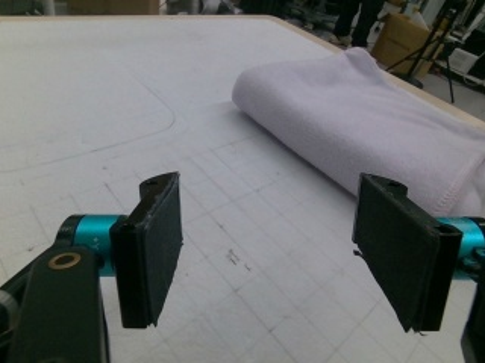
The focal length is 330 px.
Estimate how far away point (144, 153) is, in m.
0.220
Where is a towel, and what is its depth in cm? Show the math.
Pixel: (358, 126)
Endpoints: (269, 65), (481, 199)
Apparent size = sqrt((481 - 269)**2 + (199 - 65)**2) = 251 px
True size ~ 18.0 cm
Distance = focal length * true size / apparent size = 330 * 18.0 / 251 = 23.7 cm
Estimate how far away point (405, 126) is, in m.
0.269
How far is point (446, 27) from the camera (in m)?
2.382
